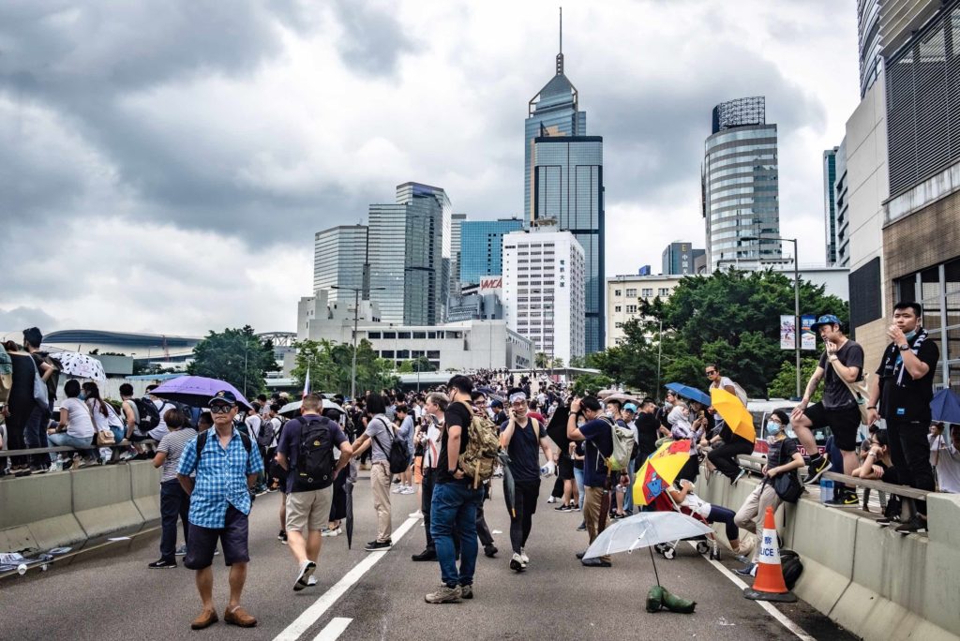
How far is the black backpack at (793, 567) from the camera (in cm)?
828.9
